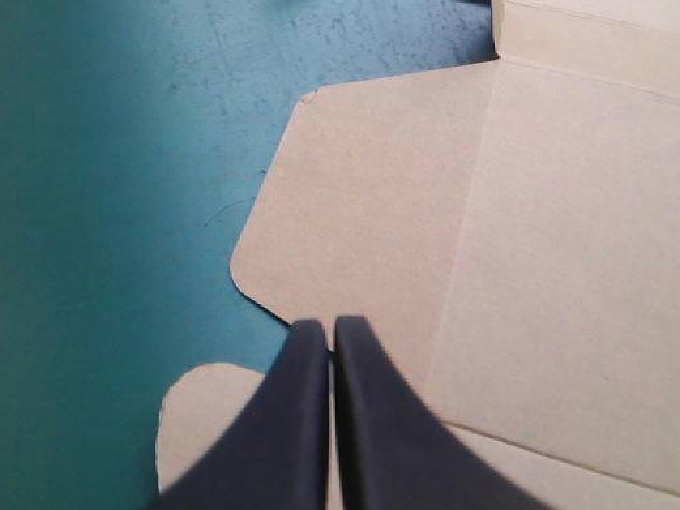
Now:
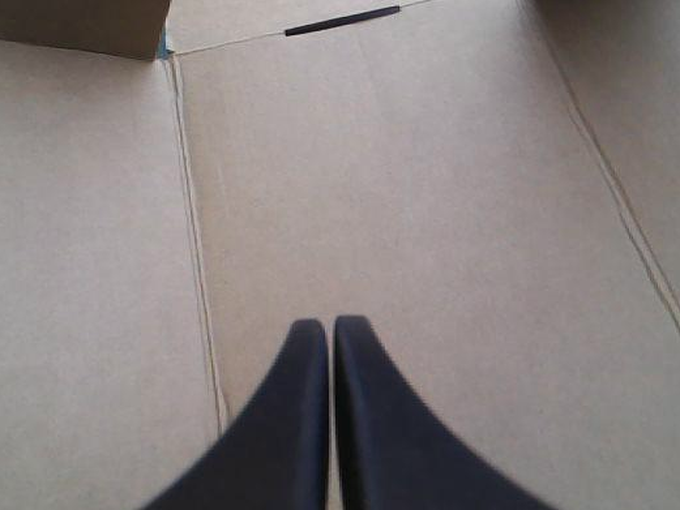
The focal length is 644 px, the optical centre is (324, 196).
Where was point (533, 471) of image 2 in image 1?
[537, 476]
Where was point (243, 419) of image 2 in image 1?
on the gripper
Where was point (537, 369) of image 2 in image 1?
[540, 375]
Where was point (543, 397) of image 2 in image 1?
[547, 402]
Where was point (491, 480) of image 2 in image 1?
on the gripper
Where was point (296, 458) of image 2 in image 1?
on the gripper
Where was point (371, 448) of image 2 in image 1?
on the gripper
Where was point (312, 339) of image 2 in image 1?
on the gripper
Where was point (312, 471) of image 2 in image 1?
on the gripper
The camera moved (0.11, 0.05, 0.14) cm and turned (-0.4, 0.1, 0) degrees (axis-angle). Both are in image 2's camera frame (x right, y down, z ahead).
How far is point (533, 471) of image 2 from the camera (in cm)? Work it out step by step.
Match in image 1: (537, 476)
Lens distortion: small
Without the rotation = (537, 476) rotated by (0.4, -0.1, 0) degrees = (535, 471)
Shift in x = 535 - 533 = 2 px, too small to triangulate
Depth by eye: about 24.2 cm
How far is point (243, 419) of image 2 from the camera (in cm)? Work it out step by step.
Match in image 1: it moves with the camera, so can't triangulate
Depth by eye: about 8.3 cm
